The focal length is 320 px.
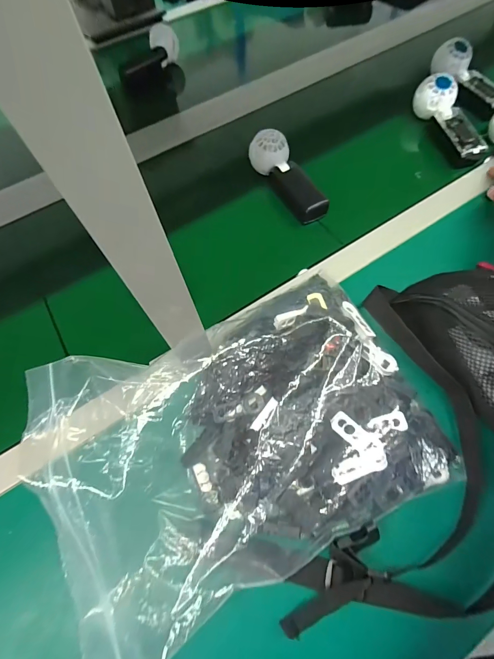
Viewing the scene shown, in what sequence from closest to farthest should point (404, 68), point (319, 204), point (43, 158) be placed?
point (43, 158) → point (319, 204) → point (404, 68)

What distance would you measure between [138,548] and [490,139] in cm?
78.0

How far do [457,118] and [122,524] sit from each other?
73.5 cm

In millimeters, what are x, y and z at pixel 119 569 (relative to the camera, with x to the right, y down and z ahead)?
(-112, 210, 279)

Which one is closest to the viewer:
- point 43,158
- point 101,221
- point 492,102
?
point 43,158

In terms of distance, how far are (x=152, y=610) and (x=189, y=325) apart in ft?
0.817

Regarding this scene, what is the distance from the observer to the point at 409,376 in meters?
0.362

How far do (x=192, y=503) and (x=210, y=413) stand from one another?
9.0cm

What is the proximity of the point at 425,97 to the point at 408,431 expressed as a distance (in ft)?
1.834

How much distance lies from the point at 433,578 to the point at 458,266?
36.6 cm

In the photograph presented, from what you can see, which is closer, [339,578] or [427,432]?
[339,578]

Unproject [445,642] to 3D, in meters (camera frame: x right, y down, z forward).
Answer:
(0.171, 0.270, 0.274)

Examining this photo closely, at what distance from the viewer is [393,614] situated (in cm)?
29.6

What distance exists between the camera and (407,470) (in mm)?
310

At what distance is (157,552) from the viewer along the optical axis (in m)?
0.300

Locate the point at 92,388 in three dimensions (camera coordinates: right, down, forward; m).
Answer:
(-0.152, 0.058, 0.312)

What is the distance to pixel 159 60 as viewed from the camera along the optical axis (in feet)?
2.170

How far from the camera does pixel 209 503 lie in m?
0.324

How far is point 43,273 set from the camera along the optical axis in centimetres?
100.3

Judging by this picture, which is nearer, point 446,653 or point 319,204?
point 446,653

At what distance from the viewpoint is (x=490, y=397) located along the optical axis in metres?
0.303

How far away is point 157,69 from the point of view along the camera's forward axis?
26.76 inches

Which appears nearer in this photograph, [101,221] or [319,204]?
[101,221]
